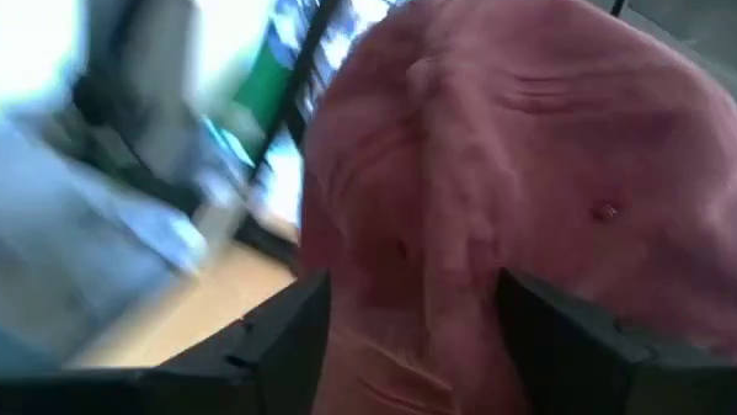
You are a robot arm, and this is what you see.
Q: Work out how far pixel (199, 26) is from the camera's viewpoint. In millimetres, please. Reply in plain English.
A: It's roughly 609 mm from the lens.
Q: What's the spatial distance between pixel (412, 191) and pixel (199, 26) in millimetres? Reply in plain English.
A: roughly 620 mm
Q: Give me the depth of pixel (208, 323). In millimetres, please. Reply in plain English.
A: The depth is 479 mm.
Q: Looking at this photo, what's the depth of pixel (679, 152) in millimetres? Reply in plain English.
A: Around 100 mm.
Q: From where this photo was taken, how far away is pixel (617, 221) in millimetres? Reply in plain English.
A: Approximately 105 mm.
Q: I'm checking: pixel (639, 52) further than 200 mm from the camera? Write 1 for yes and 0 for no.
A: 0
